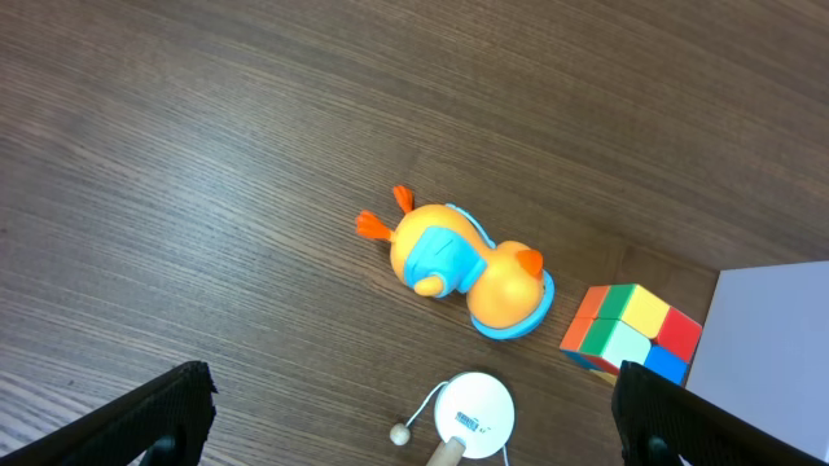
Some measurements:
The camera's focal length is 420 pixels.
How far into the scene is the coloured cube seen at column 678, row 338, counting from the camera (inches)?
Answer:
Approximately 9.5 inches.
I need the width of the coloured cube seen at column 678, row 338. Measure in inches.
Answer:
Approximately 0.9 inches.
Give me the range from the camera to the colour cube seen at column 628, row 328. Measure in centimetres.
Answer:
Approximately 23.8 centimetres.
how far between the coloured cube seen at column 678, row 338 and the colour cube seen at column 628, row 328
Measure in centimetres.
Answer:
Approximately 3.1 centimetres.
